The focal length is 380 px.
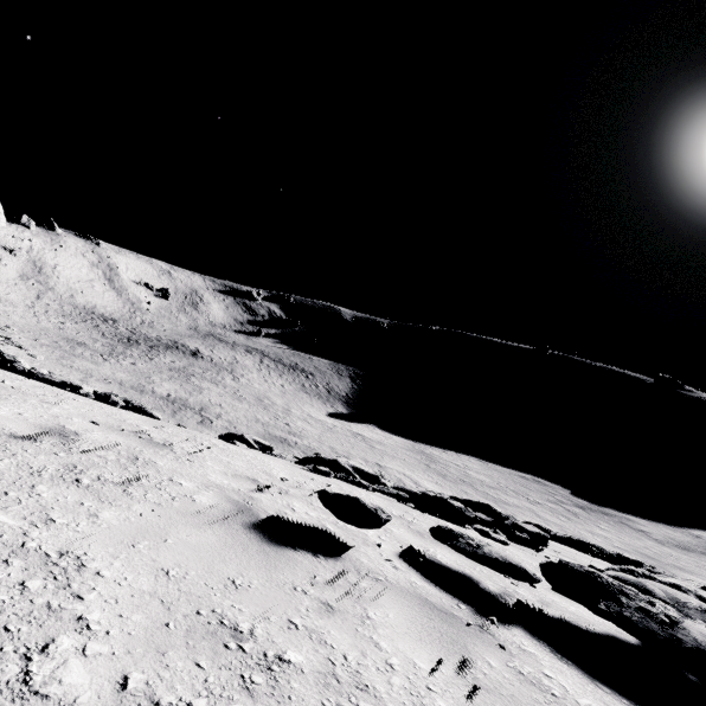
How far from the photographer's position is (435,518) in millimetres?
6603

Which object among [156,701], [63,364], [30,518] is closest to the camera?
[156,701]

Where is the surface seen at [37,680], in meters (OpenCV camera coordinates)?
(-1.05, 1.10, 1.26)

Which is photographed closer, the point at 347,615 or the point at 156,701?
the point at 156,701

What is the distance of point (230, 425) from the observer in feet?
111

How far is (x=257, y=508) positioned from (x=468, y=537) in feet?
7.39

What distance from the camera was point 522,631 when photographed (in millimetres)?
3039

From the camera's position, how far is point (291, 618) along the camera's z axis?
2072 millimetres

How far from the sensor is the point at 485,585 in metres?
3.84

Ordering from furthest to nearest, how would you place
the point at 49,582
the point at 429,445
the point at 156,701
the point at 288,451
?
the point at 429,445 > the point at 288,451 > the point at 49,582 > the point at 156,701

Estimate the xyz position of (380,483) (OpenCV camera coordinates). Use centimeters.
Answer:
(71, 336, 957)

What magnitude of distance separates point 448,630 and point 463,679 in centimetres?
51

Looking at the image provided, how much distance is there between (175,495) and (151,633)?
5.96ft

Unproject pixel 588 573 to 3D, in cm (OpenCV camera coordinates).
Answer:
(232, 219, 366)

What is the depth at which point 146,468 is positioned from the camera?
3786 millimetres

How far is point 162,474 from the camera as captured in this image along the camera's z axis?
3774mm

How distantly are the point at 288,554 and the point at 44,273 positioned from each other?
9115 centimetres

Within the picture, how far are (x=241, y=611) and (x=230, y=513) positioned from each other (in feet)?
4.68

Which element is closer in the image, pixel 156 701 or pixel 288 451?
pixel 156 701

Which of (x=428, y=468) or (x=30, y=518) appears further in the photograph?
(x=428, y=468)

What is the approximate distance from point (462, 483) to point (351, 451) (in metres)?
11.8

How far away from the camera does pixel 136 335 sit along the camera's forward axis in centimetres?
6617

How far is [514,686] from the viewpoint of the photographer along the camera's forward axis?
221 centimetres
